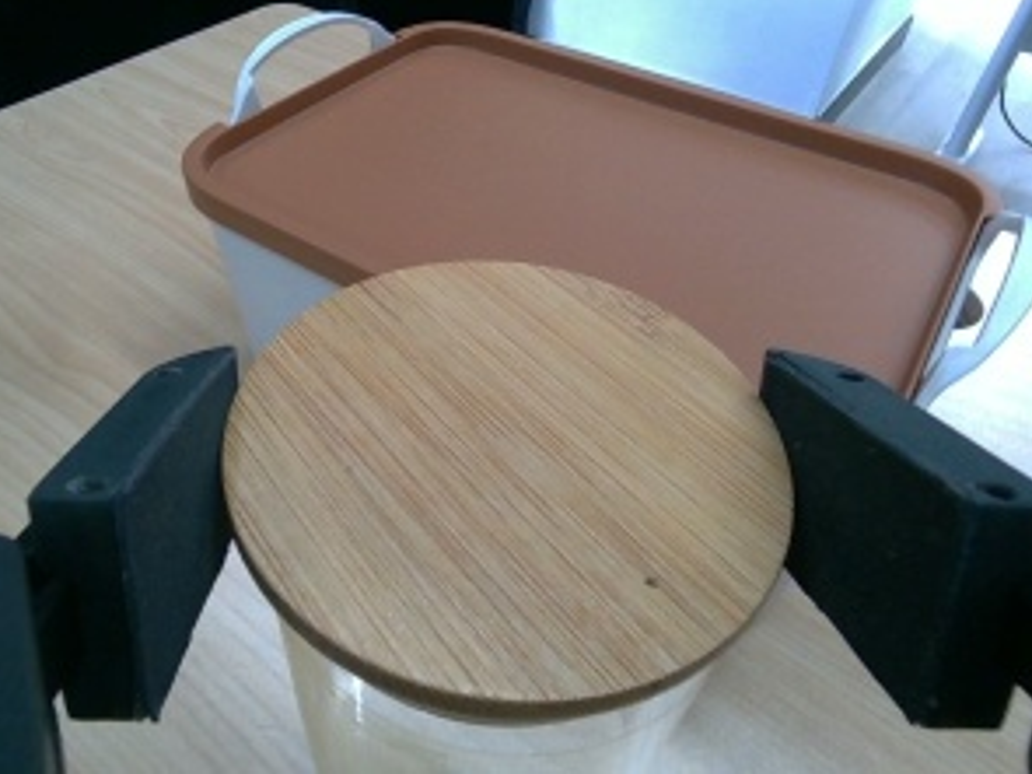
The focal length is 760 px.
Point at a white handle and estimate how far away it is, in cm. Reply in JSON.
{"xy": [246, 99], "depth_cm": 29.9}
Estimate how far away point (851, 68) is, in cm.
177.5
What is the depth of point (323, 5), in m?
1.436
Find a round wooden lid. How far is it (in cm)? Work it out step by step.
Position in the image: (509, 478)
Endpoints: (229, 492), (788, 492)
Size in the image = 788 - 229 = 559 px
Actual size ~ 5.5 cm
Distance = focal length * actual size / size in the image = 760 * 5.5 / 559 = 7.5 cm
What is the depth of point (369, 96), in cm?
33.1
